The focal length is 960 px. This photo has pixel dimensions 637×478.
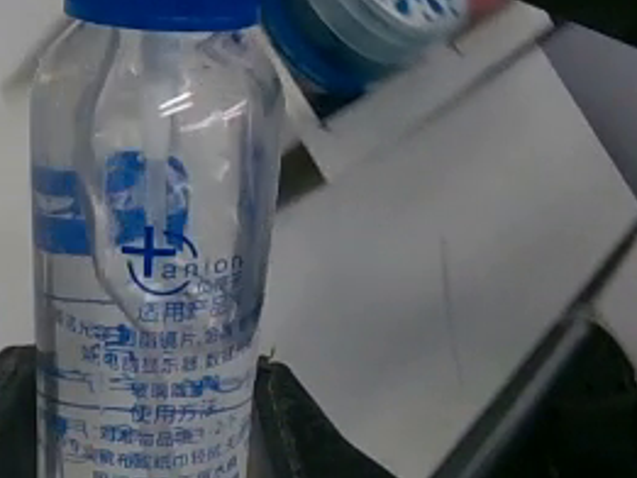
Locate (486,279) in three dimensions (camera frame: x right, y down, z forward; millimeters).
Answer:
(96, 24, 575)

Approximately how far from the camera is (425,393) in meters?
0.507

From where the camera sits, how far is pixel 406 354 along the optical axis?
0.508 m

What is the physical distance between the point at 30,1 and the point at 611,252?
1.403 feet

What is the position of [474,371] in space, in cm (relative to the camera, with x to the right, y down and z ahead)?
(8.4, 7.3, 53.9)

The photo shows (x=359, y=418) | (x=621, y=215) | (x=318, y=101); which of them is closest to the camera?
(x=318, y=101)

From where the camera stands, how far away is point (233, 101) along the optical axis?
0.367ft

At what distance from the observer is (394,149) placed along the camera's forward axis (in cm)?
56.2

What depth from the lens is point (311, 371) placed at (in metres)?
0.460

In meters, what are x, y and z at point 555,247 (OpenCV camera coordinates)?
(0.148, 0.006, 0.634)

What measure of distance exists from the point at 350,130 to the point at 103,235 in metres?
0.233

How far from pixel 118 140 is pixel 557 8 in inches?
5.28

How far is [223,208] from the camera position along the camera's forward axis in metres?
0.114

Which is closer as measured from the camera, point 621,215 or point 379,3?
point 379,3

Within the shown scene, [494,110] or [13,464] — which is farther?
[494,110]

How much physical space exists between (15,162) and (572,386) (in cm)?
34.4

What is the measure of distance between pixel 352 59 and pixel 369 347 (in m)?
0.202

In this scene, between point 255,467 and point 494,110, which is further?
point 494,110

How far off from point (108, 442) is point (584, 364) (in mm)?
504

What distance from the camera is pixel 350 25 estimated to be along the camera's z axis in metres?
0.315

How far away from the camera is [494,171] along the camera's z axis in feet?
2.034

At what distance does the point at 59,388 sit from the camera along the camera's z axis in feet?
0.386

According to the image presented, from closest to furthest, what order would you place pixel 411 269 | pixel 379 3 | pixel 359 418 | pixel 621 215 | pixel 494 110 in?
pixel 379 3
pixel 359 418
pixel 411 269
pixel 494 110
pixel 621 215
